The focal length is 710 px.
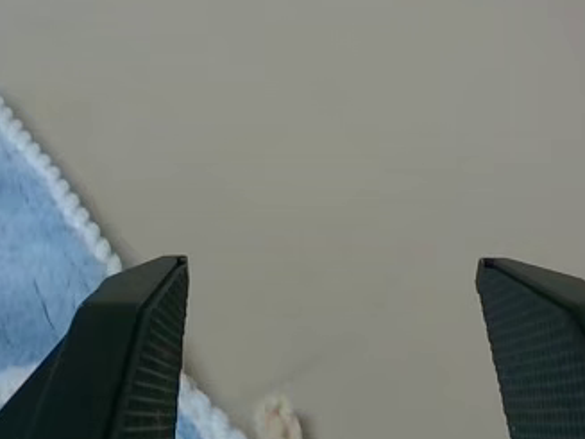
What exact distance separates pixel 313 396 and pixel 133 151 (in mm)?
98

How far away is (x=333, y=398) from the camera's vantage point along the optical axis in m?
0.174

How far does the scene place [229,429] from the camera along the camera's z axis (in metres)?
0.164

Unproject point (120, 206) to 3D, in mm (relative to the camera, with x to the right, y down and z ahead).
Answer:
(-51, -4, 206)

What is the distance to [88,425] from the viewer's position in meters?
0.063

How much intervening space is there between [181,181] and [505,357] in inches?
5.41

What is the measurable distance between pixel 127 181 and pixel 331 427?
9.6 centimetres

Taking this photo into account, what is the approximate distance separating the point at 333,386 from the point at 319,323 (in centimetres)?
1.8

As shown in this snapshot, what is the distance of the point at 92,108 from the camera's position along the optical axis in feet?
0.759

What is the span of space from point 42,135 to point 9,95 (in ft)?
0.072

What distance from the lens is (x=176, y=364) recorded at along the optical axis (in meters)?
0.092

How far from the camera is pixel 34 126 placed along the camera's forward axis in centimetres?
22.2

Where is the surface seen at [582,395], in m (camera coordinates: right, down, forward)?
(0.029, 0.018, 0.073)

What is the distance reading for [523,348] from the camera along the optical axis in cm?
9.1

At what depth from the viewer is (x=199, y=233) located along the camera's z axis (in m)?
0.204

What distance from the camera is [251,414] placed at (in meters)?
0.170

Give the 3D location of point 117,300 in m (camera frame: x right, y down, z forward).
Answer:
(-0.020, 0.009, 0.079)
